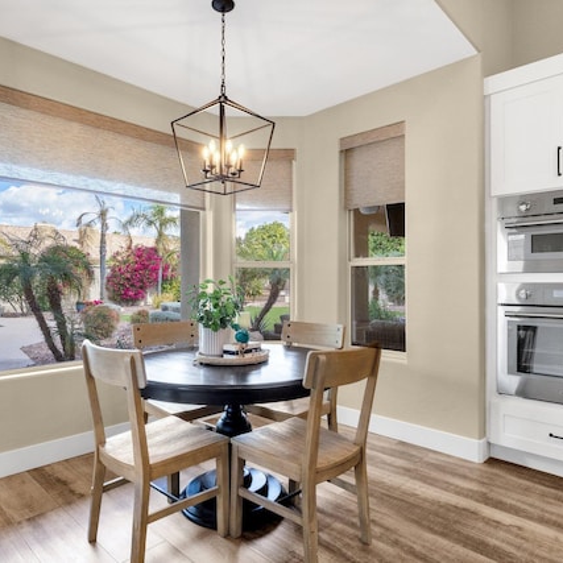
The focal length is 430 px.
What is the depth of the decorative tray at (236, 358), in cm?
216.4
